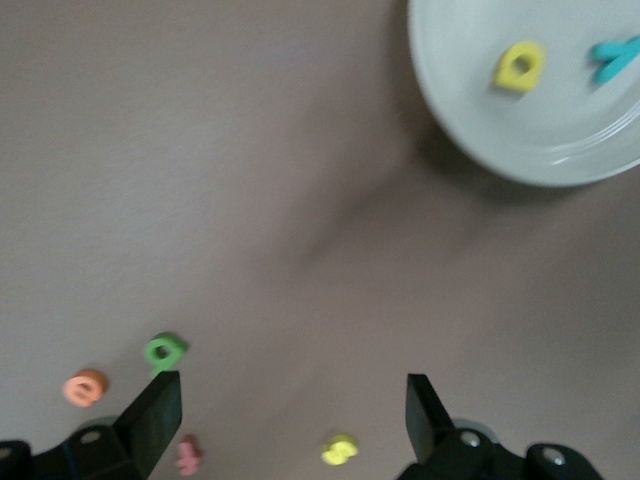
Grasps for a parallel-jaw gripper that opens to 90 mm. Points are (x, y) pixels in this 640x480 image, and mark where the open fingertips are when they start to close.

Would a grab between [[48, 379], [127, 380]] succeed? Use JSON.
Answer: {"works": true}

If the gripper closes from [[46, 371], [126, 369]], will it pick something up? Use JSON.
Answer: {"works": false, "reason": "slips"}

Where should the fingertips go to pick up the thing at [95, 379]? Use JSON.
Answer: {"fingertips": [[61, 367], [115, 400]]}

